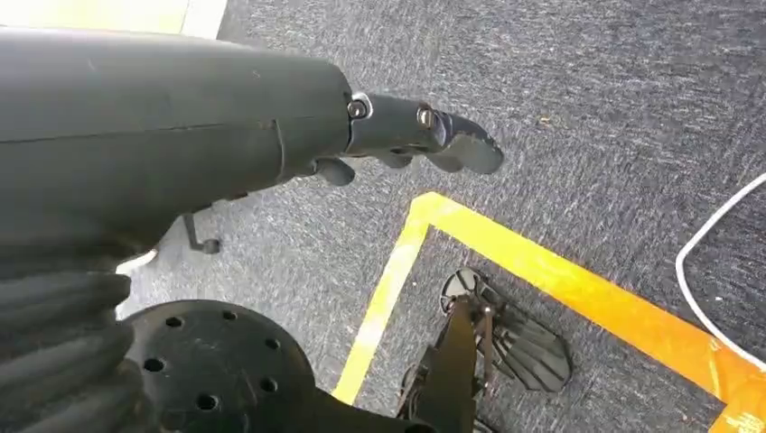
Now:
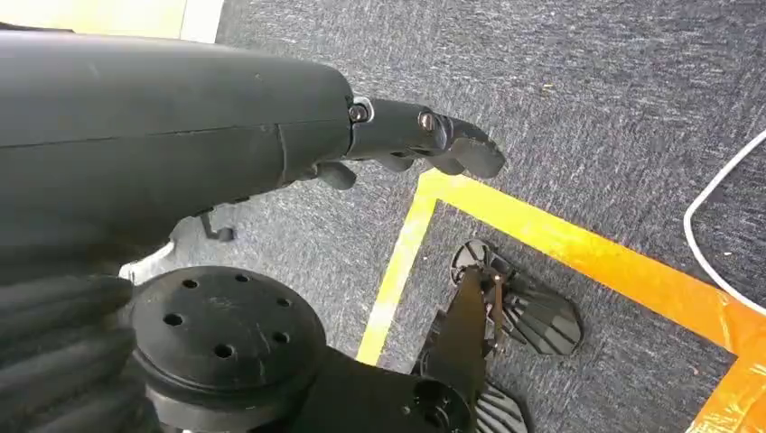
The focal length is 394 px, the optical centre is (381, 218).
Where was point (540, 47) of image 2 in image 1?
[538, 81]
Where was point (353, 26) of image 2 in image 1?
[353, 46]
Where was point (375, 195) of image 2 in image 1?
[366, 216]
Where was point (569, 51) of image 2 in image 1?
[567, 88]
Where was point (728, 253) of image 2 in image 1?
[719, 298]
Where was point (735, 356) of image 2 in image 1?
[724, 404]
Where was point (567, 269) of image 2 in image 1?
[558, 304]
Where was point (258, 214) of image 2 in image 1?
[246, 227]
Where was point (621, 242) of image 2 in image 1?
[613, 280]
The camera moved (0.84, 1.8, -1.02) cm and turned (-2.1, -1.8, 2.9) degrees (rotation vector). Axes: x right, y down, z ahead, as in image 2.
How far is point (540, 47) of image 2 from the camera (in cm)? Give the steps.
Match in image 1: (538, 81)
Lens distortion: small
Corrected for the turn = (538, 81) rotated by (2.1, 1.8, -2.9) degrees = (547, 54)
Shift in x = 547 - 540 = 7 px, too small to triangulate
Depth by eye ≈ 71.2 cm
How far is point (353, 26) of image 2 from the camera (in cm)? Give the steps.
Match in image 1: (353, 46)
Lens distortion: small
Corrected for the turn = (353, 46) rotated by (2.1, 1.8, -2.9) degrees = (356, 30)
Shift in y = 30 - 26 = 4 px, too small to triangulate
Depth by eye ≈ 108.1 cm
